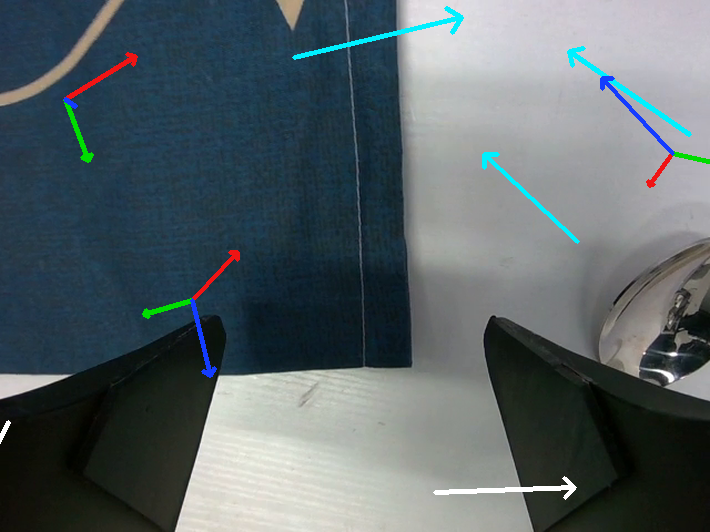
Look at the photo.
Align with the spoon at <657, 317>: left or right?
right
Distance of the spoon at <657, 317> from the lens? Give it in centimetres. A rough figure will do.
14cm
